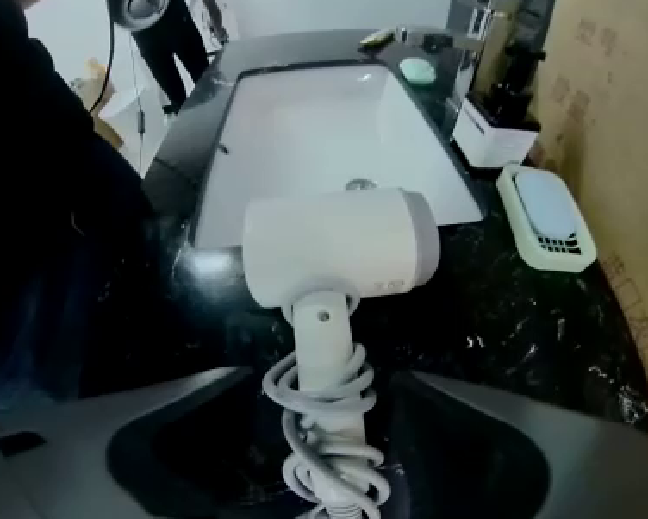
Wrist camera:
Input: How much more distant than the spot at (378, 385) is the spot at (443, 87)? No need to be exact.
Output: 8 in.
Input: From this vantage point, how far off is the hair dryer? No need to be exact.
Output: 5 in.
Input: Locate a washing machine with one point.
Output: Not found.
